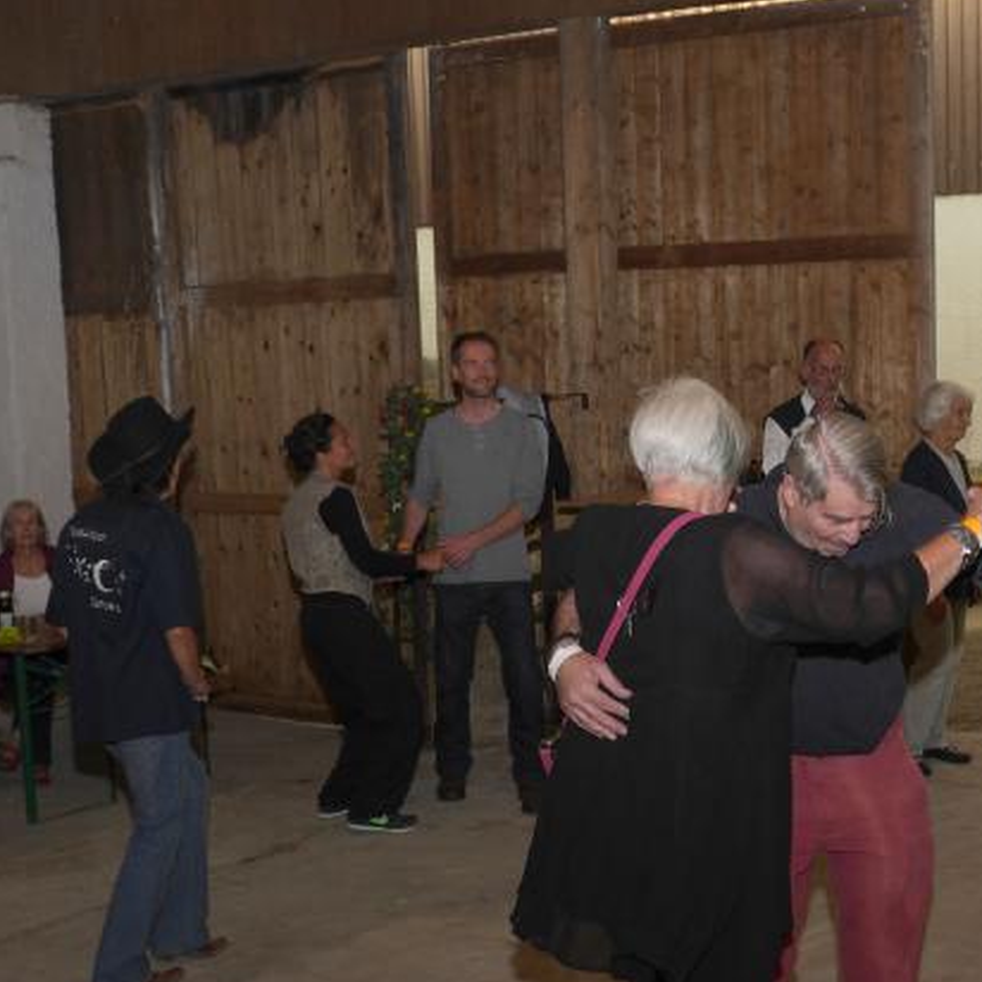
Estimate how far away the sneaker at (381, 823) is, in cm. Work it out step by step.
Edge pixels: (345, 821), (417, 821)
Actual size across the line of sight ≈ 27.0 cm
Size in the image = 417 - 345 = 72 px
Focal length ≈ 1540 px
Depth = focal length * actual size / size in the image = 1540 * 27.0 / 72 = 577.5 cm
